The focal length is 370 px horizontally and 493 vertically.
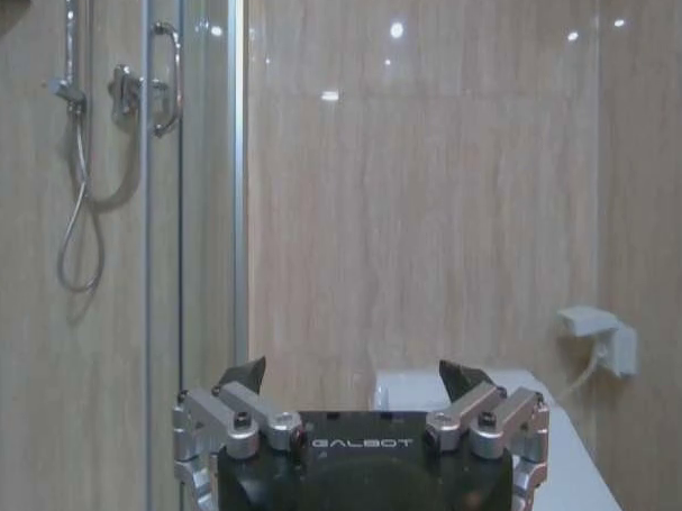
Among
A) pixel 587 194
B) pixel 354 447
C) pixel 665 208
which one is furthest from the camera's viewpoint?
pixel 587 194

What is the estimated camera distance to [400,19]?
1.066 m

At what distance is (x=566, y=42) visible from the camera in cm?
106.4

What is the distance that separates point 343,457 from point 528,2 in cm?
124.7

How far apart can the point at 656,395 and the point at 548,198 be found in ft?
1.479

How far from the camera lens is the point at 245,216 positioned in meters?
1.047

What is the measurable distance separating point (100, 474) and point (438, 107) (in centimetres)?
116.3

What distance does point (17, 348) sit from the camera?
1016 mm

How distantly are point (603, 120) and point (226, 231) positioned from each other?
1.111 m

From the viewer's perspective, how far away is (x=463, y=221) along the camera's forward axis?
106.6 cm

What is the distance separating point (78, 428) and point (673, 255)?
1.519 meters

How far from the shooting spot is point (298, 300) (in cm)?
104.5

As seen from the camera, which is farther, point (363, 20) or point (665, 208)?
point (363, 20)

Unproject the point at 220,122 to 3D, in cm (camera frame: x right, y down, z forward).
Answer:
(-32.7, -26.8, 98.4)

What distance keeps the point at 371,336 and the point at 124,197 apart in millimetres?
767

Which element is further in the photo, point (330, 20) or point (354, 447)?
point (330, 20)

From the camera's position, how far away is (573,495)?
2.001 feet

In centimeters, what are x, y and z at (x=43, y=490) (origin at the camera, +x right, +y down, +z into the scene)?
(-82.4, 48.7, 99.7)

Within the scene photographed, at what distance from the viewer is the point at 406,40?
3.499ft

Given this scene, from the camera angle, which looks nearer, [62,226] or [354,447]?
[354,447]

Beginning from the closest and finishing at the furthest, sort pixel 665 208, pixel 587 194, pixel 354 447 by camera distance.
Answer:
pixel 354 447, pixel 665 208, pixel 587 194

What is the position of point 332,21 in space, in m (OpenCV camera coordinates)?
(-0.028, -0.512, 1.065)

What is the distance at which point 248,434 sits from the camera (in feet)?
0.403
